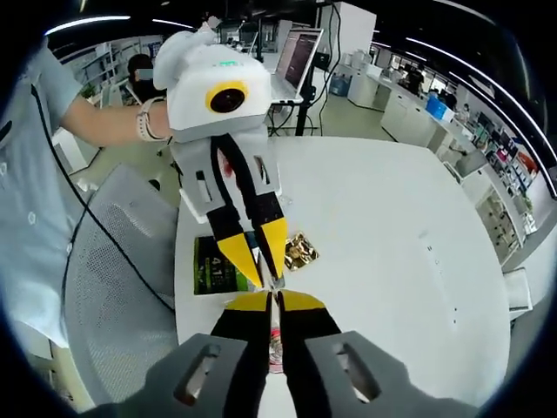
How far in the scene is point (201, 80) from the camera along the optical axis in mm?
76

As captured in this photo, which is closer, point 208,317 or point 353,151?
point 208,317

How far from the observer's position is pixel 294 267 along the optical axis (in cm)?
31.4

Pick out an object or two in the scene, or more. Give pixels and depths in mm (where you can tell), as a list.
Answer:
- packet (275, 342)
- gold foil pack (298, 252): 333 mm
- green flat pack (216, 266): 302 mm

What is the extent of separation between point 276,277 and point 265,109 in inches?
5.13

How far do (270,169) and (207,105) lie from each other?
72mm

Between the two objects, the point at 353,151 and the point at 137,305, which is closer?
the point at 137,305

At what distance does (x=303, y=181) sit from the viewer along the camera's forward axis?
45.1cm

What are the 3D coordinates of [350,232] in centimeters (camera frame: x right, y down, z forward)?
(15.8, 5.1, 36.9)

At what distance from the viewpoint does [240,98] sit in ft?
0.319

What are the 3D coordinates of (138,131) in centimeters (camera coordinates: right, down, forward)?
(-18.0, -10.0, 17.4)

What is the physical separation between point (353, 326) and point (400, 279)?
15.0 cm

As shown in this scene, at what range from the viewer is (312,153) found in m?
0.527

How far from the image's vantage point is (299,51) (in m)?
0.425

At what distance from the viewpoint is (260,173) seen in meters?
0.144

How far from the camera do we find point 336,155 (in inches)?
21.14

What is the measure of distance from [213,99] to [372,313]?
1.232ft
